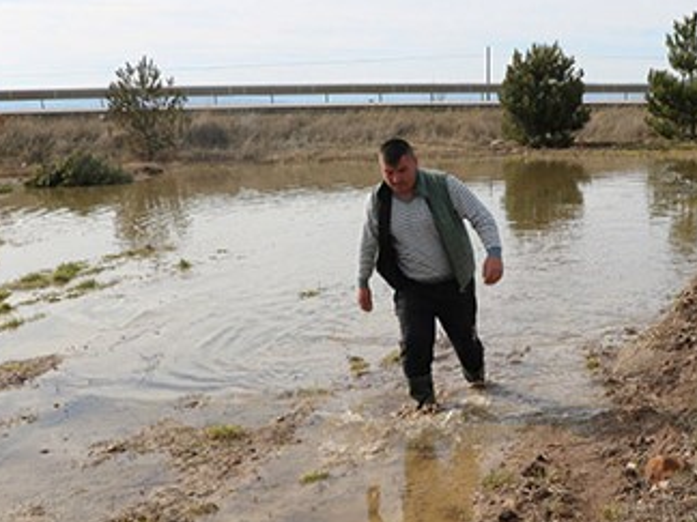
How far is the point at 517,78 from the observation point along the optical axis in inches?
1583

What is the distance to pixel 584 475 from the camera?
18.1ft

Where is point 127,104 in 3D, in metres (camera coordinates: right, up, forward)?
(-9.60, 6.89, 42.84)

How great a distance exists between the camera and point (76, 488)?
6.19 meters

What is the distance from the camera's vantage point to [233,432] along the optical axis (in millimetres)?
7054

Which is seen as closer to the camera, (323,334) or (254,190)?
(323,334)

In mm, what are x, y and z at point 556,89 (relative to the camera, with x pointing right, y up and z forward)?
(8967, 7437, 39896)

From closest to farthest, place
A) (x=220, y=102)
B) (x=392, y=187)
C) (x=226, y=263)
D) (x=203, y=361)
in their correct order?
(x=392, y=187), (x=203, y=361), (x=226, y=263), (x=220, y=102)

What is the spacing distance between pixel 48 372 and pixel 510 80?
33840mm

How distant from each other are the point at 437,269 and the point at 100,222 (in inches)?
652

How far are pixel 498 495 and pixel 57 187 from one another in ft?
94.2

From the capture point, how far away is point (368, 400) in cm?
769

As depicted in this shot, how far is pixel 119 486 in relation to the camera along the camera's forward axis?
6.17 meters

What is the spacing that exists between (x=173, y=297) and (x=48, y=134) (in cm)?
3721

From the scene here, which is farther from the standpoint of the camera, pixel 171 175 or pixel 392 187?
pixel 171 175

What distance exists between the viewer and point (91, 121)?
4919 cm

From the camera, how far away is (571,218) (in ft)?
62.4

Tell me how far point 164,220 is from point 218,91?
3852cm

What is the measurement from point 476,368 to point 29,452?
3.41 meters

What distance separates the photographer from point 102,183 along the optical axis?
33.1 meters

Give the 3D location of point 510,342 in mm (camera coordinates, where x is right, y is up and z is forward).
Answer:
(1624, -816, 9203)

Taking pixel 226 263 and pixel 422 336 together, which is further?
pixel 226 263

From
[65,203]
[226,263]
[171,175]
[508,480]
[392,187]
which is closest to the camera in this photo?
[508,480]
